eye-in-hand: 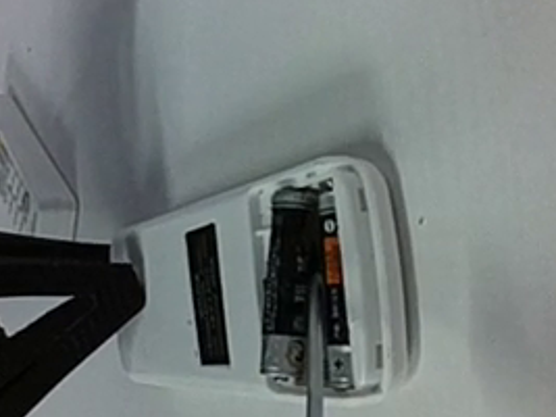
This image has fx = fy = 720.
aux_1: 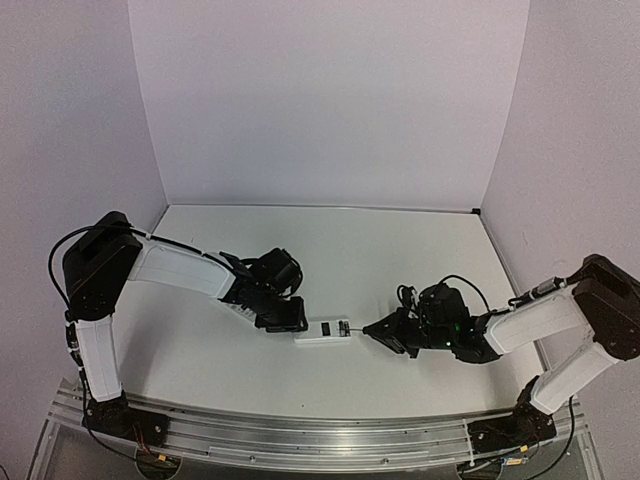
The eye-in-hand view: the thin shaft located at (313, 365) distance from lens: 15.0 centimeters
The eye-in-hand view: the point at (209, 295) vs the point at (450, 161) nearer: the point at (450, 161)
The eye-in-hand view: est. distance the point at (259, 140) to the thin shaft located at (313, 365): 7.2 centimeters
